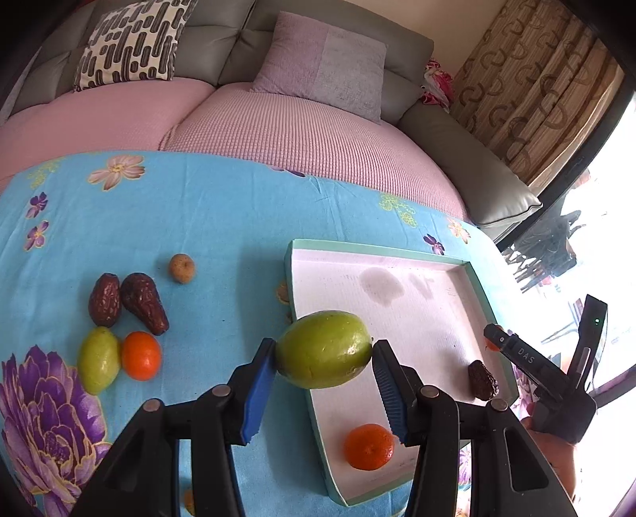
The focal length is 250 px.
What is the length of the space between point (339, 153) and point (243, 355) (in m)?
0.397

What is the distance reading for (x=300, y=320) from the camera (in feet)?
0.367

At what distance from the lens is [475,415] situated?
6.2cm

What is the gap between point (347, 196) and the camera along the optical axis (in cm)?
34.5

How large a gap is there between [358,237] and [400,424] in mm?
257

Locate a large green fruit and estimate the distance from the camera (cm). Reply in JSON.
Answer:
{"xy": [324, 349], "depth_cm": 10.0}

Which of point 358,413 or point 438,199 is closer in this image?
point 358,413

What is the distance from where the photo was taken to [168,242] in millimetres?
200

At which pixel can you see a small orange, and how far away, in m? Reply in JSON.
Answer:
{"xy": [141, 355], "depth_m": 0.125}

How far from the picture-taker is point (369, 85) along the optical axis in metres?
0.554

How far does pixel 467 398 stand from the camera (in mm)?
232

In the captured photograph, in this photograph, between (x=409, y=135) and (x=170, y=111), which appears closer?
(x=170, y=111)

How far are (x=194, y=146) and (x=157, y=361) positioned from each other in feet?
1.139

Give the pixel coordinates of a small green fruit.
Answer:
[98, 360]

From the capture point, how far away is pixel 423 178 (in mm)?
513

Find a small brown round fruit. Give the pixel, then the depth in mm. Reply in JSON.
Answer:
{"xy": [182, 269], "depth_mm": 179}

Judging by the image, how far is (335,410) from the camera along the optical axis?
0.179m

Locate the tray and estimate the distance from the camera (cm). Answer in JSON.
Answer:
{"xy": [476, 286], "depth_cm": 32.4}

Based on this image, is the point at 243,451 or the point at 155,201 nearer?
the point at 243,451

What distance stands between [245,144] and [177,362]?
348mm

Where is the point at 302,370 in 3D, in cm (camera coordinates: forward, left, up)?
(9.8, 0.9, -3.8)

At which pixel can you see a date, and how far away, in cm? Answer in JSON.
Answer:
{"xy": [482, 380], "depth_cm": 22.5}

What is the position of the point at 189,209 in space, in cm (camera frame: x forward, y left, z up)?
(22.7, 14.4, 7.7)
